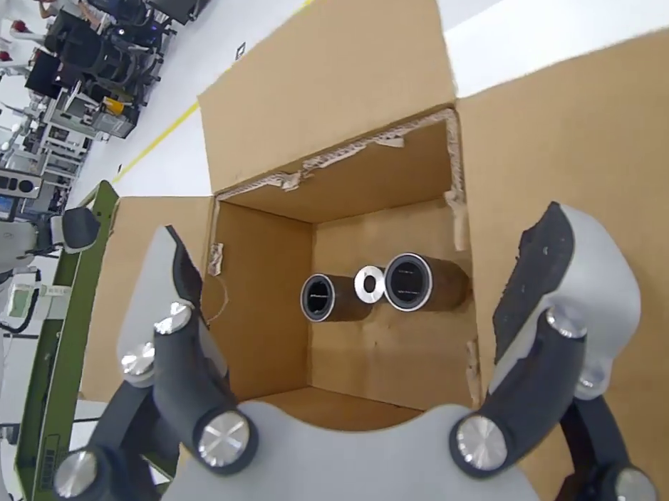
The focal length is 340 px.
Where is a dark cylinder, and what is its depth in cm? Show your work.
Position in the image: (430, 284)
Edges: (427, 257), (427, 310)
Size in the image = 310 - 257 = 53 px
Real size ≈ 4.5 cm
Distance = focal length · real size / size in the image = 340 · 4.5 / 53 = 28.9 cm
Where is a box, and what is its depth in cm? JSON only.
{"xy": [642, 133], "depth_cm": 13.1}
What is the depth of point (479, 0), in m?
1.180
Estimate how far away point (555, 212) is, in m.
0.094
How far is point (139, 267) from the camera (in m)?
0.362
